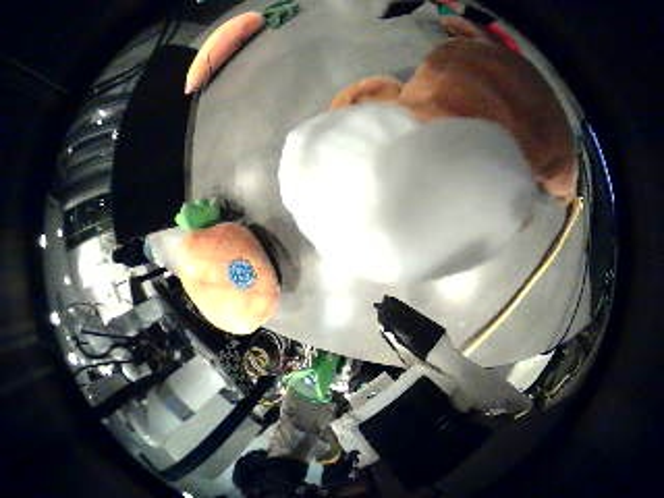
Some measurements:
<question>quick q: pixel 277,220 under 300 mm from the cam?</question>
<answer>yes</answer>
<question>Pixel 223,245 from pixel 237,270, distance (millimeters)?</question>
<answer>23</answer>
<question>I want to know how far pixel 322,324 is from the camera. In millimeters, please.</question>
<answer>161</answer>
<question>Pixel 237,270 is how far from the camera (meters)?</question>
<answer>0.108</answer>
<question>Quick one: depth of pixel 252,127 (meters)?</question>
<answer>0.127</answer>
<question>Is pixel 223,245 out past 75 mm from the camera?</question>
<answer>yes</answer>
